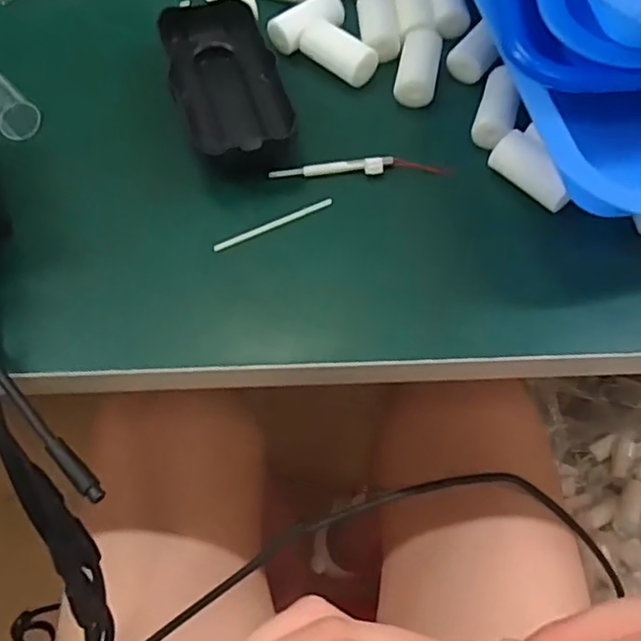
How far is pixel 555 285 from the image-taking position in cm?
29.9

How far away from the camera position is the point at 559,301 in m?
0.30

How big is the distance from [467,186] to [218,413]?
241 millimetres

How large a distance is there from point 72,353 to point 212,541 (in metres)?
0.18

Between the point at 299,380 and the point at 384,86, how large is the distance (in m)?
0.17

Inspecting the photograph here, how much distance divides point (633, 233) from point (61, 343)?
0.27m

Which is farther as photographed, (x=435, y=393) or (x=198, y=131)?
(x=435, y=393)

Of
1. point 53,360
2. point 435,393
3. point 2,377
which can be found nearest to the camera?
point 2,377

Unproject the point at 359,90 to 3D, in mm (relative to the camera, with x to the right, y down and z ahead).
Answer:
(21, -125, 341)

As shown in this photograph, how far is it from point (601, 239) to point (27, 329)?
0.864 feet

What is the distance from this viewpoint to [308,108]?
0.33m

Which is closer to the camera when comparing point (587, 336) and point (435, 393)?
point (587, 336)

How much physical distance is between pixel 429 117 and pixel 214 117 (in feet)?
0.36

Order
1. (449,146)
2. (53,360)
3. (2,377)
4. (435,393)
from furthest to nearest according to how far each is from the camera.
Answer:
(435,393)
(449,146)
(53,360)
(2,377)

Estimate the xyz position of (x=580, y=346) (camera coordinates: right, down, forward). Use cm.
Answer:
(12.3, 1.2, 29.8)

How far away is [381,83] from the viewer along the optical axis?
342 mm

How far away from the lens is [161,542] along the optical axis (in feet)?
1.29

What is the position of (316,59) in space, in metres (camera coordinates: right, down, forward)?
(-0.002, -0.144, 0.346)

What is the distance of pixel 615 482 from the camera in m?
0.64

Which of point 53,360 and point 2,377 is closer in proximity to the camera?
point 2,377

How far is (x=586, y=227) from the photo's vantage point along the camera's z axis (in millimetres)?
289

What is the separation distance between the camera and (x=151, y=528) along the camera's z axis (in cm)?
39.3

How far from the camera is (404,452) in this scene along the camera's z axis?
0.47 meters
